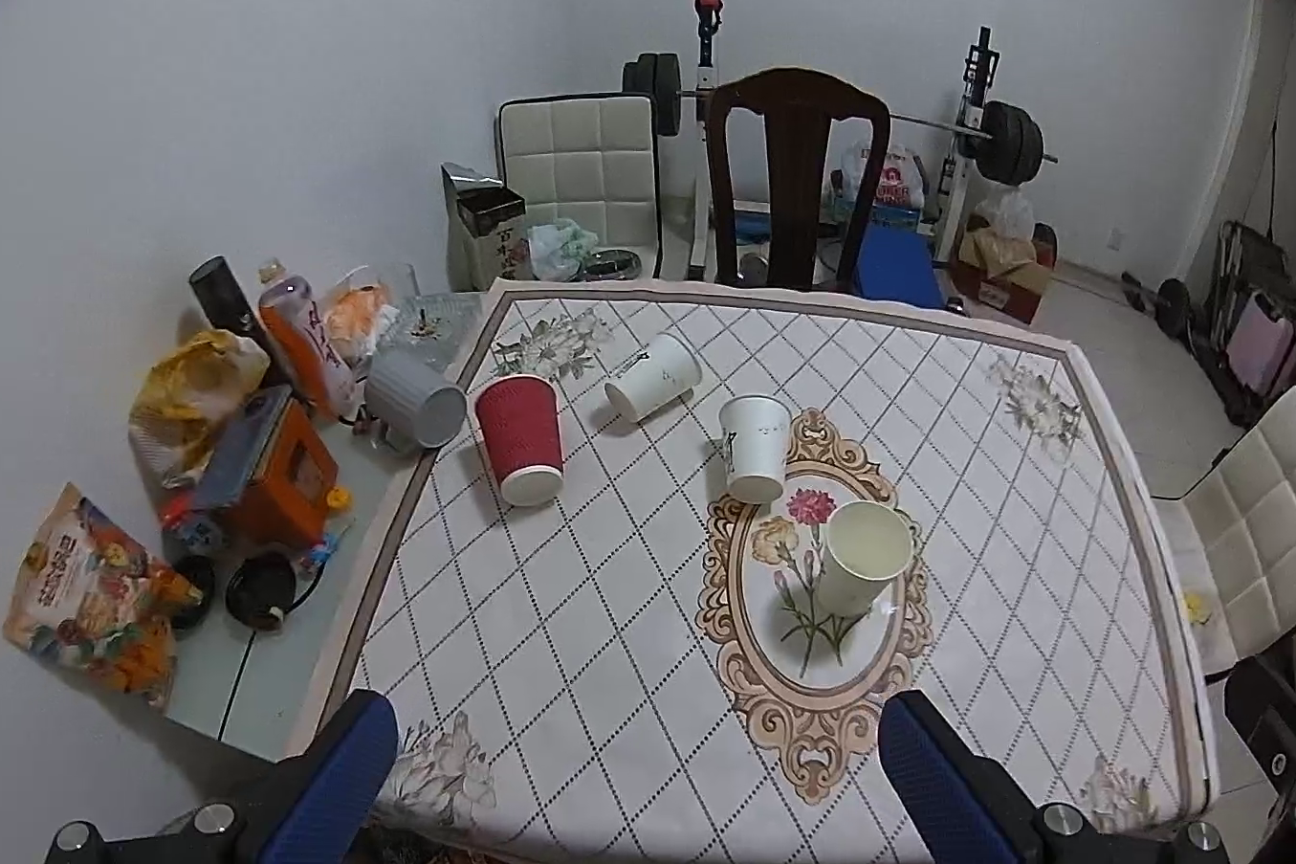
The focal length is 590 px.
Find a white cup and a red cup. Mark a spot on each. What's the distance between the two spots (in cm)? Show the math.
White cup: at (753, 448), depth ≈ 52.5 cm
Red cup: at (520, 440), depth ≈ 53.6 cm
Difference in the image plane ≈ 21.4 cm
Depth difference = 53.6 − 52.5 = 1.1 cm
Straight-line distance = √(difference in the image plane² + depth difference²) = √(21.4² + 1.1²) = 21.4 cm
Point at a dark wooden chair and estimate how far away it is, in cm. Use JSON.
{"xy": [796, 180], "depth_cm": 112.4}
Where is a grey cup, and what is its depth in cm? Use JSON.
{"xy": [415, 400], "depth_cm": 56.9}
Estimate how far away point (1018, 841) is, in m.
0.062
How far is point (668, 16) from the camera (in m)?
1.561
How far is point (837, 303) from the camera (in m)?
0.738
